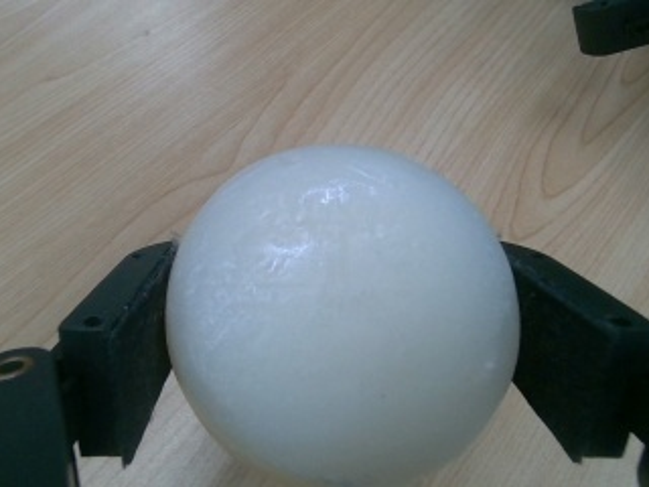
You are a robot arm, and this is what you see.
- Which one is less deep in the scene, the surface at <13, 57> or the surface at <116, 337>? Answer in a sentence.
- Comparing the surface at <13, 57> and the surface at <116, 337>, the smaller distance from the camera belongs to the surface at <116, 337>.
- Which is the far one, the surface at <305, 362> or the surface at <353, 51>? Answer in a sentence.
- Of the surface at <305, 362> and the surface at <353, 51>, the more remote from the camera is the surface at <353, 51>.
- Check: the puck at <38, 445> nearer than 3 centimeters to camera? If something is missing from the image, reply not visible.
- not visible
